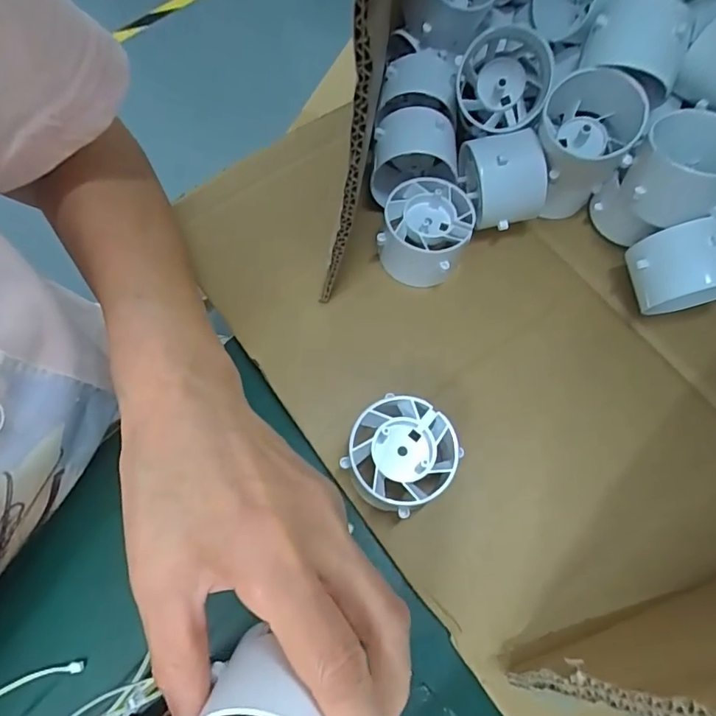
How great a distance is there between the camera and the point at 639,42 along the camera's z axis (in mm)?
242

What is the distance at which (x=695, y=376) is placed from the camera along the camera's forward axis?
0.917 ft

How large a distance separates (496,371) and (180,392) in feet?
0.56

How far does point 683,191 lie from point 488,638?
230 millimetres

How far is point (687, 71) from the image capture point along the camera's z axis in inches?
10.55

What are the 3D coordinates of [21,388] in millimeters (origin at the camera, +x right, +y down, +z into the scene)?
(-124, 11, 188)

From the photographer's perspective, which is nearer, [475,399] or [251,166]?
[475,399]

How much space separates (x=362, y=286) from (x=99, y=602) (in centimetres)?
20.8

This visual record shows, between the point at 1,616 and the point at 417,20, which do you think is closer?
the point at 1,616

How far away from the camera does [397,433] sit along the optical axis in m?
0.23

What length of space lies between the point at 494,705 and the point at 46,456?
21.9cm

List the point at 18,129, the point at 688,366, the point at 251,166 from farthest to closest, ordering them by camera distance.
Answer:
the point at 251,166 > the point at 688,366 > the point at 18,129

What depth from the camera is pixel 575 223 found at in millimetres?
313

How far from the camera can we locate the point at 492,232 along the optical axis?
305 millimetres

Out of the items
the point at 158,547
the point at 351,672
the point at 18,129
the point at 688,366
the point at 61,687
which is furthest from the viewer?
the point at 688,366

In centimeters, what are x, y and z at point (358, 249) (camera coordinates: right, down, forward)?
(0.0, -6.4, 29.9)

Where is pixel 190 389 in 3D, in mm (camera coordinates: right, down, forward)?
(-62, 12, 187)

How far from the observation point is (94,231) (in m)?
0.23

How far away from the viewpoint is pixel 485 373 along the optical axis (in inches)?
10.94

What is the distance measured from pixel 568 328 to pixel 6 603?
0.32 metres

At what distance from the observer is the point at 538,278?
0.30 meters

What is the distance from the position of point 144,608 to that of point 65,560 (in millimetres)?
119
